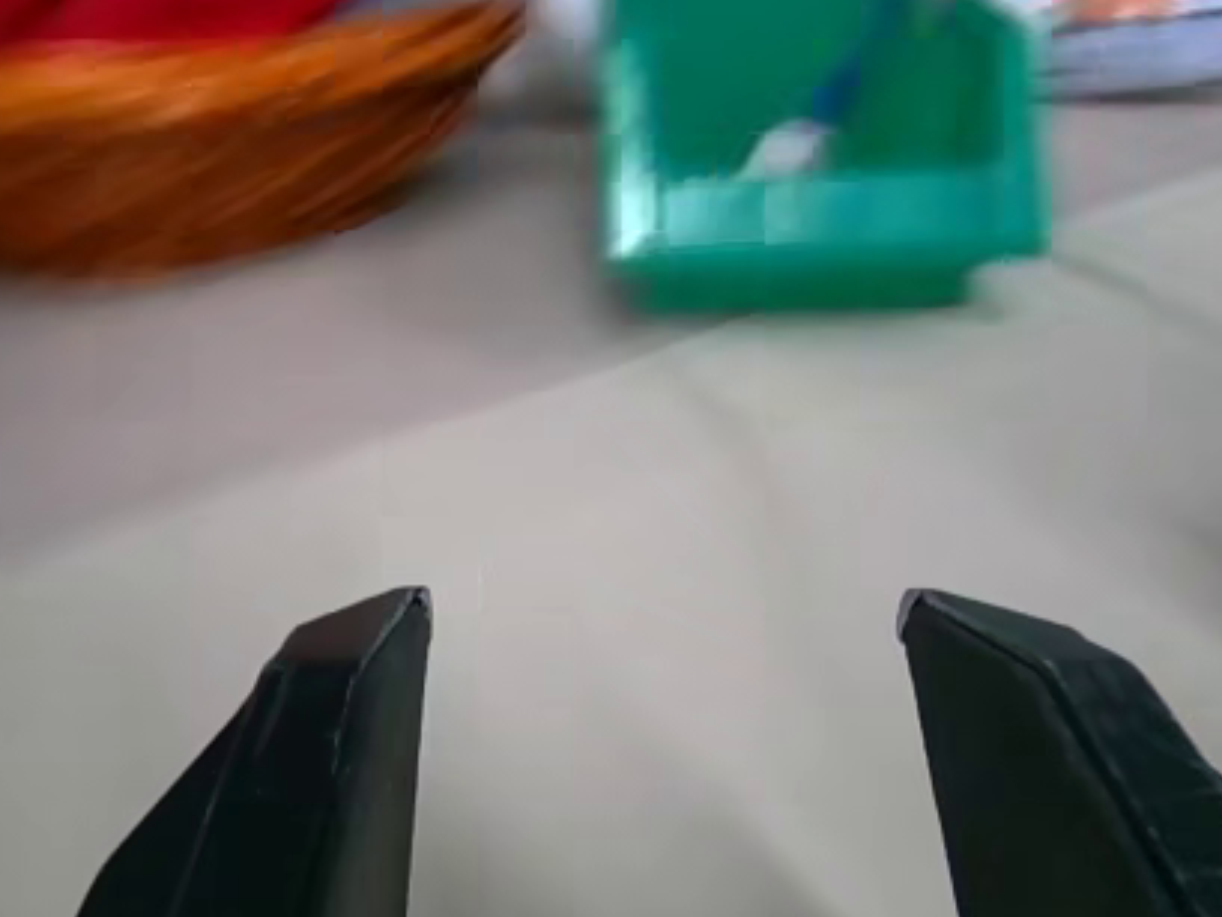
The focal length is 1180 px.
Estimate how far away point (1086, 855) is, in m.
0.07
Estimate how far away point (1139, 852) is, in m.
0.07
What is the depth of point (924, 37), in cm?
36.7
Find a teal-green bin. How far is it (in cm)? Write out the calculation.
Pixel: (963, 177)
Edge pixels: (605, 134), (1035, 134)
Span in the image = 1035 - 605 = 430 px
Actual span ≈ 12.0 cm
Distance from the camera = focal length · actual span / span in the image = 1180 · 12.0 / 430 = 32.9 cm
